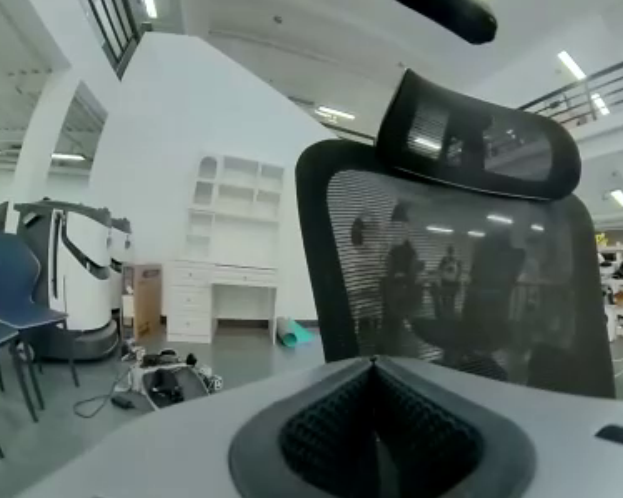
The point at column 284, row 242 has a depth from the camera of 2.920 m.
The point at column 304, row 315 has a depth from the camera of 3.039 m.
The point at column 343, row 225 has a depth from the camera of 0.276 m.
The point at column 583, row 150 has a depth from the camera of 1.891 m.
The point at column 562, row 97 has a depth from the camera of 2.422 m.
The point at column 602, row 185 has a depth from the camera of 2.434 m.
